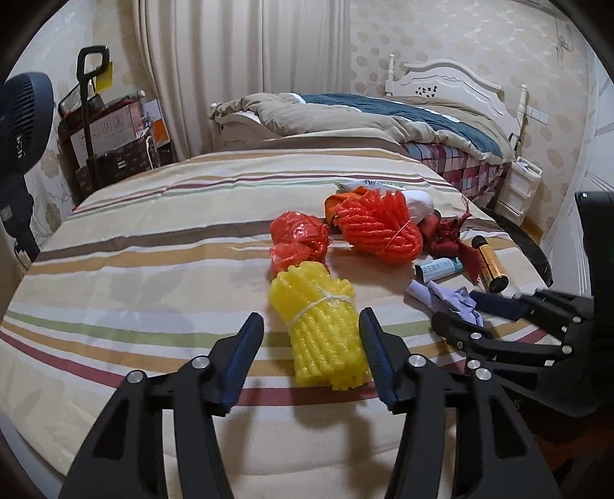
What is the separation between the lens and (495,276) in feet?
0.560

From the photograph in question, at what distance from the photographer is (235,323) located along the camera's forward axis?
0.528ft

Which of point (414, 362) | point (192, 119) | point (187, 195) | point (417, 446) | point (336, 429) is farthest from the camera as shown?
point (192, 119)

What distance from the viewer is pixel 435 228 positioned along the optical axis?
225 mm

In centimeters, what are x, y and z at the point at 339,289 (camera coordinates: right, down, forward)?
(1.8, 1.8, 13.4)

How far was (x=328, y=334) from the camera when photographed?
11.5 cm

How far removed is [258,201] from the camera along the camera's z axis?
29.0cm

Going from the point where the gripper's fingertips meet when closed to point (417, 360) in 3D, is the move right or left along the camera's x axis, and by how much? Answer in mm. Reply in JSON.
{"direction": "right", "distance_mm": 40}

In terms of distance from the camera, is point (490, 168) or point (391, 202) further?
point (490, 168)

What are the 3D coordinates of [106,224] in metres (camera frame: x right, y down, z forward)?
(-0.312, -0.052, 0.262)

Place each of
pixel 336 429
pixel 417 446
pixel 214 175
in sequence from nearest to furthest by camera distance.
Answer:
1. pixel 417 446
2. pixel 336 429
3. pixel 214 175

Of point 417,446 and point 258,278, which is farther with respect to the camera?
point 258,278

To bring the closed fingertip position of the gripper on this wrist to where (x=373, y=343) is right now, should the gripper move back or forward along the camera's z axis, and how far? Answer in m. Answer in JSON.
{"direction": "back", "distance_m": 0.039}

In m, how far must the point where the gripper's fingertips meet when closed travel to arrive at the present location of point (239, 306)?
0.067

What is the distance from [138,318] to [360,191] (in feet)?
0.788

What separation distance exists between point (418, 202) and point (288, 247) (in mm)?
130

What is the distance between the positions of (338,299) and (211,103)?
2038 millimetres

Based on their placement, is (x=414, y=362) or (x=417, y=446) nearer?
(x=417, y=446)

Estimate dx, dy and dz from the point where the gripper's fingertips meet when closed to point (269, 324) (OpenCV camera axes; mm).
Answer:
(-27, 12, 31)

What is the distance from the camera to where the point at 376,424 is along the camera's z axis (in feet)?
0.357

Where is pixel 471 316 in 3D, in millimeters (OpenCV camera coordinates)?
(119, 43, 139)

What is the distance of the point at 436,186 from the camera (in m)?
0.348

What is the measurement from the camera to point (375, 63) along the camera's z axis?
1940 mm

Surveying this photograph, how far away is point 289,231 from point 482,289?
19.1 centimetres

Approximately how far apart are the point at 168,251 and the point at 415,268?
24.8cm

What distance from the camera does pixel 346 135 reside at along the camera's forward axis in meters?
0.440

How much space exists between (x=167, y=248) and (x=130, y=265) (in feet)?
0.157
